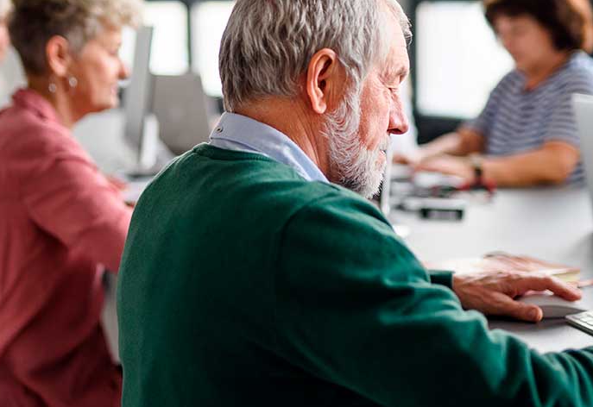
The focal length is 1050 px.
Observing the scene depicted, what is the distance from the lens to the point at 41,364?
2.01 meters

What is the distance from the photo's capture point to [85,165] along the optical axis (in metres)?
2.02

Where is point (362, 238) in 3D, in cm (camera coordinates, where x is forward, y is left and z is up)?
(102, -6, -3)

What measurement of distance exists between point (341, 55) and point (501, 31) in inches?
88.4

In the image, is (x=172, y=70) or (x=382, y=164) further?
(x=172, y=70)

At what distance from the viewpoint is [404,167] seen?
10.6 ft

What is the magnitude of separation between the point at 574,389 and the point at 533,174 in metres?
1.95

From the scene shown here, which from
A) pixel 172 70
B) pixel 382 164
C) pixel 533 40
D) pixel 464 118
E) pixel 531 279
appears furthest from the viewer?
pixel 172 70

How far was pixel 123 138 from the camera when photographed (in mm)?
3874

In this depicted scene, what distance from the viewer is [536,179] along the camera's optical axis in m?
2.97

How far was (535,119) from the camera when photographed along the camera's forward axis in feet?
10.6

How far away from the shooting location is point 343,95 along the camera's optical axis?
3.97 feet

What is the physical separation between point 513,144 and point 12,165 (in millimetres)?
1854

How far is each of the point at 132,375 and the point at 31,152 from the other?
0.89 meters

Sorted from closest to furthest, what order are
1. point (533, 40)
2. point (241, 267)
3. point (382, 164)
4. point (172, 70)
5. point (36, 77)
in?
point (241, 267) < point (382, 164) < point (36, 77) < point (533, 40) < point (172, 70)

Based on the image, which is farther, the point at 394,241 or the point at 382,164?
the point at 382,164

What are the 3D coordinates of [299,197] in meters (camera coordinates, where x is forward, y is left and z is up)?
(1.05, 0.00, 0.01)

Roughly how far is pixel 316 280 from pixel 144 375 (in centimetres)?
28

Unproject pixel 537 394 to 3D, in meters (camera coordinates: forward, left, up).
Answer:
(1.03, -0.24, -0.19)

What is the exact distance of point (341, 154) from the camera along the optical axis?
1.25 m

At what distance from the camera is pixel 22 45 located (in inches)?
88.3

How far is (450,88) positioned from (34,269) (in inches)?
97.6

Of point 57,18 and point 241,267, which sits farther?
point 57,18
